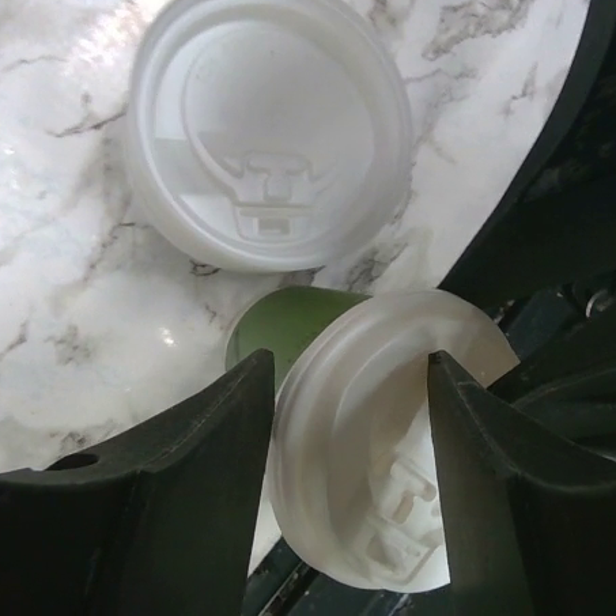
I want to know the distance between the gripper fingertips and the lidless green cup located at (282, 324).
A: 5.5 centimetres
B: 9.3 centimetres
A
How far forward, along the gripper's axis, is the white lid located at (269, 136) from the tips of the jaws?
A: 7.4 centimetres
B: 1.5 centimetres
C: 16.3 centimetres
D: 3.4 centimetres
A
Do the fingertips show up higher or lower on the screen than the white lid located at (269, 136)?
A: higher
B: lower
B
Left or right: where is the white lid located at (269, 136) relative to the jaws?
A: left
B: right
A
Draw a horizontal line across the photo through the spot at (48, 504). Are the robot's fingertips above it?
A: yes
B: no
A
